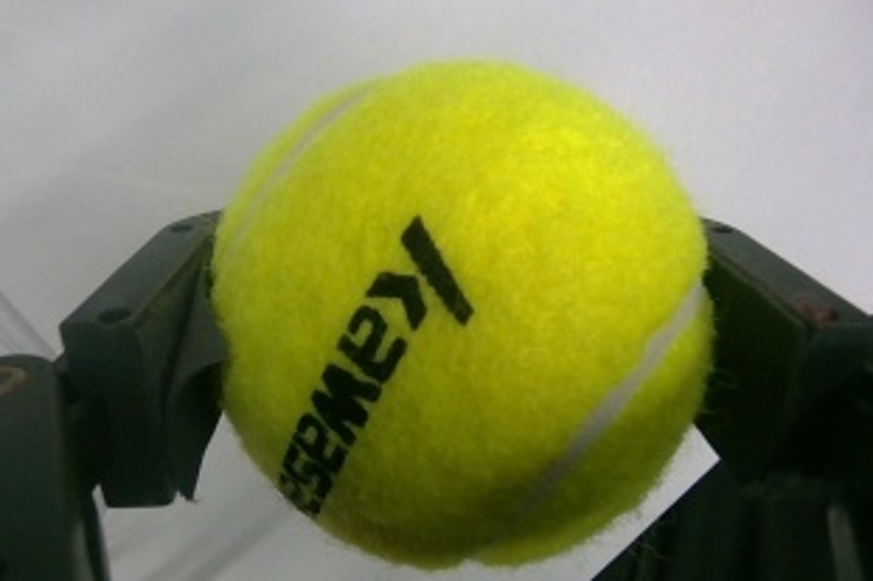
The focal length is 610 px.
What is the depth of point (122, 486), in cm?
7.7
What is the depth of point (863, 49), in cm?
22.1
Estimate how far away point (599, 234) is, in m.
0.067
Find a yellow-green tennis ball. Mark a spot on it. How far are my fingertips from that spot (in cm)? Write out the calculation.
Where the fingertips would meet: pixel (445, 263), depth ≈ 10.8 cm
Yellow-green tennis ball: pixel (461, 307), depth ≈ 6.4 cm
Forward = object depth - fingertip depth = 6.4 - 10.8 = -4.4 cm
Right of the fingertips ≈ 0.0 cm
Down from the fingertips ≈ 0.7 cm
Total distance = sqrt(forward^2 + right^2 + down^2) = sqrt((-4.4)^2 + 0.0^2 + 0.7^2) = 4.5 cm
